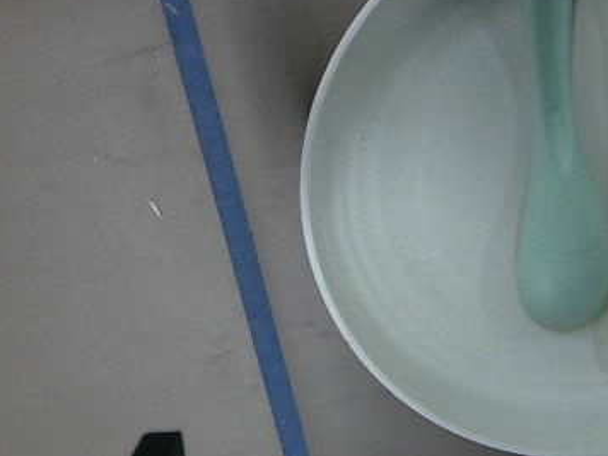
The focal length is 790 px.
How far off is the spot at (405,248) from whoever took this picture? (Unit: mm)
~297 millimetres.
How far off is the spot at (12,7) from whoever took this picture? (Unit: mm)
~279 millimetres.
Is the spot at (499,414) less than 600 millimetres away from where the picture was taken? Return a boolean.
True
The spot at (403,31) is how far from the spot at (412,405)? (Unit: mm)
~136 millimetres.
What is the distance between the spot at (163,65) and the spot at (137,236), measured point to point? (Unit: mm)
~66 millimetres.
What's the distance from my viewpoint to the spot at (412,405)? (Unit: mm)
~293 millimetres.
